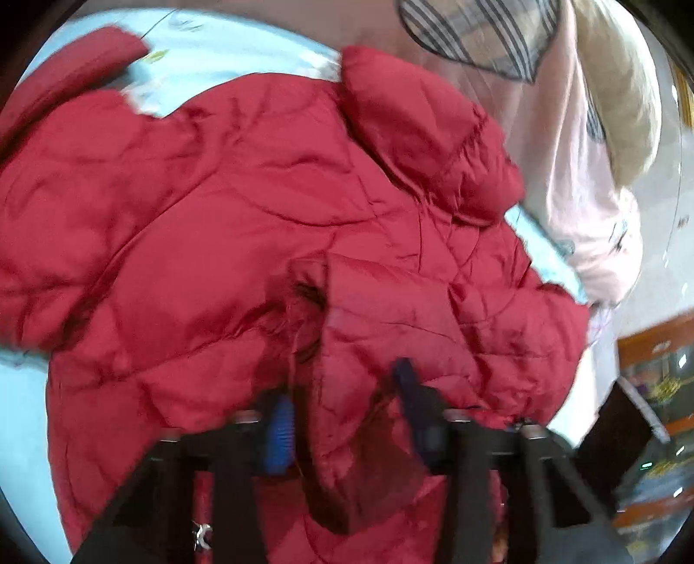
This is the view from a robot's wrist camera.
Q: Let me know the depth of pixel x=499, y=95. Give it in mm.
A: 214 millimetres.
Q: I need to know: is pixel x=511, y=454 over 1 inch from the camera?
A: Yes.
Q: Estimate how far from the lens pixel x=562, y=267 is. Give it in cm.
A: 43.3 centimetres.
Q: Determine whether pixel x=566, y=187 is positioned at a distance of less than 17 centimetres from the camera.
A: No.
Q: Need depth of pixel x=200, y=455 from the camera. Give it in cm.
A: 6.0 centimetres.
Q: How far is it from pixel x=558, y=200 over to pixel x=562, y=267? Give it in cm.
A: 16.9 centimetres.
